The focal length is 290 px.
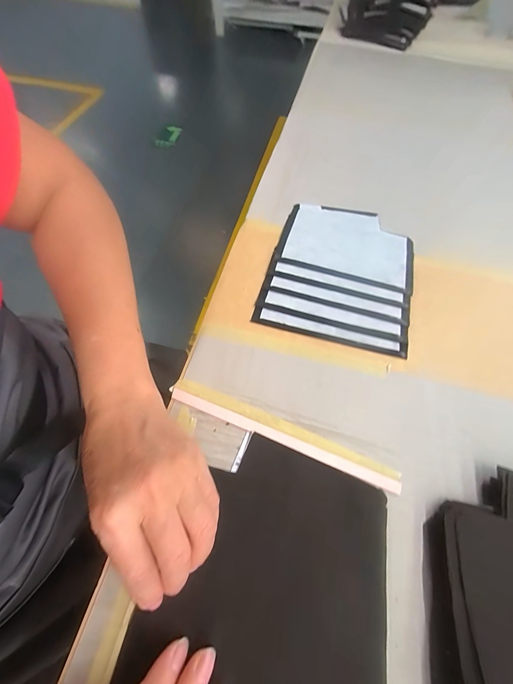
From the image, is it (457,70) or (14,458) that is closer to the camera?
(14,458)

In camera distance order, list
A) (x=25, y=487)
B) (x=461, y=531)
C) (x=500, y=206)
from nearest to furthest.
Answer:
(x=461, y=531) → (x=25, y=487) → (x=500, y=206)

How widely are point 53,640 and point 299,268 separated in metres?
0.45

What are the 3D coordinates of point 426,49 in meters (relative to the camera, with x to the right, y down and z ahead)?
(0.398, -0.684, 0.684)

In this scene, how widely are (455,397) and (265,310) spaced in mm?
213

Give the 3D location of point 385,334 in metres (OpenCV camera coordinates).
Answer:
(0.142, -0.008, 0.322)

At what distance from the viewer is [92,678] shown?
0.18m

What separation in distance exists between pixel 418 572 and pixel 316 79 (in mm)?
1067

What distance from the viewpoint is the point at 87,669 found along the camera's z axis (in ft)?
0.61

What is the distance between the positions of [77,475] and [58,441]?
0.150 feet

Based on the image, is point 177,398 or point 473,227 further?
point 473,227

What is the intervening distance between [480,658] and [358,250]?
0.37 meters

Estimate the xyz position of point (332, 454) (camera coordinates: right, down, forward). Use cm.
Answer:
(6.7, 9.9, 25.8)

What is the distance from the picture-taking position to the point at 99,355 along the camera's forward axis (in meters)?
0.23

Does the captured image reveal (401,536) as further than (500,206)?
No

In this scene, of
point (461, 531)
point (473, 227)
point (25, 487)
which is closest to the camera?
point (461, 531)

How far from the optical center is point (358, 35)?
722mm

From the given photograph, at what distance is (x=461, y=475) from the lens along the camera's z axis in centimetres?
25.6

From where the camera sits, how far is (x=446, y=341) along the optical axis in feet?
1.47

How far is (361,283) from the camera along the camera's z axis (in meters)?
0.35

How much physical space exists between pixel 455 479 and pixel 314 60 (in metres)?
0.99

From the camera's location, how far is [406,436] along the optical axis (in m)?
0.27

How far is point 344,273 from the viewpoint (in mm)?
358
